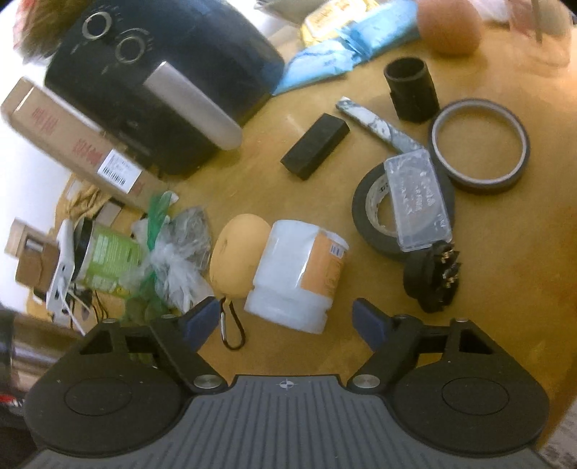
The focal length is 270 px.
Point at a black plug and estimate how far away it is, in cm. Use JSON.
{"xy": [435, 280], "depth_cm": 12.9}
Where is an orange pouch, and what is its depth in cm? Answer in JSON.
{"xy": [236, 254], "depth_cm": 20.3}
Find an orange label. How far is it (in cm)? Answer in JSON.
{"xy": [323, 266], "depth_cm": 15.6}
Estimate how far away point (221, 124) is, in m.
0.263
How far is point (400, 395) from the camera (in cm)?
5.3
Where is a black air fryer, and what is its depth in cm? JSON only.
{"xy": [162, 83], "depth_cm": 21.3}
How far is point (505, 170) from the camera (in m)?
0.142
